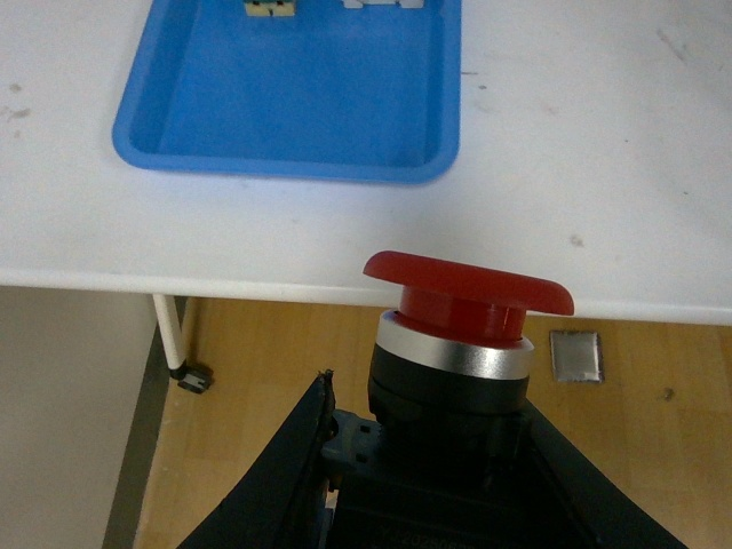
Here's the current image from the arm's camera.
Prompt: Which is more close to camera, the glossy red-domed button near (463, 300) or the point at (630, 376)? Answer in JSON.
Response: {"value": "glossy red-domed button near (463, 300)"}

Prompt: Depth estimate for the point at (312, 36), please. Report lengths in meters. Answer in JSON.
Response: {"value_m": 0.437}

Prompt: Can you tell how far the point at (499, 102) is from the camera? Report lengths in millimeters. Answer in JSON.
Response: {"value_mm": 406}

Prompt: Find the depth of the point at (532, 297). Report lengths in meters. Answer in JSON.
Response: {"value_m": 0.076}

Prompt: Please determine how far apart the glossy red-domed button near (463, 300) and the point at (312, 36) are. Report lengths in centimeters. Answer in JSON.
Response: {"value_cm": 43.7}

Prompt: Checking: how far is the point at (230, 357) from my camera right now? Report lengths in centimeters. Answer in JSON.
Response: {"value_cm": 118.7}

